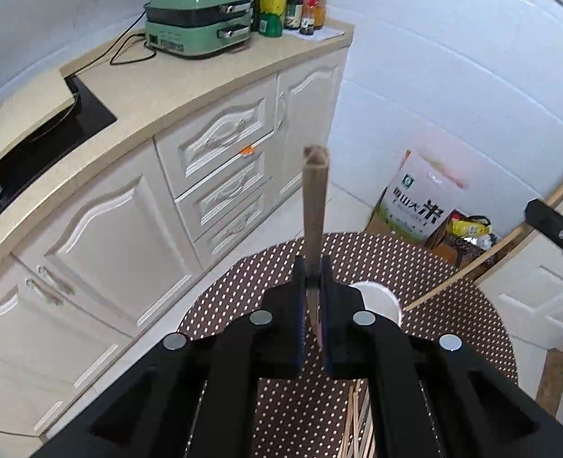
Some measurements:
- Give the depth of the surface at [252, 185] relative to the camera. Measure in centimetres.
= 96.3
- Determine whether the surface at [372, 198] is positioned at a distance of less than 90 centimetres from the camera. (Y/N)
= N
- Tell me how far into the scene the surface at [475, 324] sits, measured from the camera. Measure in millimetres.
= 360
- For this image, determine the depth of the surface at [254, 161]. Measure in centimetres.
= 86.9
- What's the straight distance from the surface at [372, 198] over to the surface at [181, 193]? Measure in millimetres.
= 933
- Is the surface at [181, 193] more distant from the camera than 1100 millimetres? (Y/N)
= N
